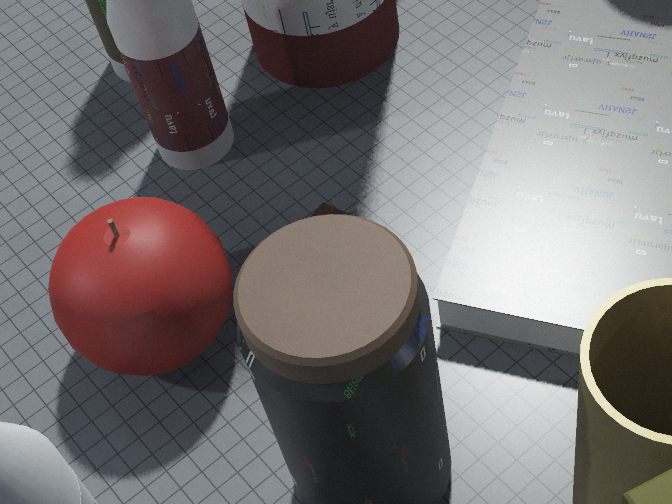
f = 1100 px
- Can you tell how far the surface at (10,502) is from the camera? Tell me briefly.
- 35 centimeters.
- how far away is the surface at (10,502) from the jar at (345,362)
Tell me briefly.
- Close to 12 centimeters.
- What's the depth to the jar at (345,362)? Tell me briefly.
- 36 centimeters, roughly.
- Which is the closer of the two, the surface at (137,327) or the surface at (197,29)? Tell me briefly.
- The surface at (137,327).
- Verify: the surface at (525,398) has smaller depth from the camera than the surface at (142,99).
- Yes.
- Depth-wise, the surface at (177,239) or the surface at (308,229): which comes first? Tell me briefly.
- Looks like the surface at (308,229).
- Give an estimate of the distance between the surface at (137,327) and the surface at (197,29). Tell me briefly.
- roughly 16 centimeters
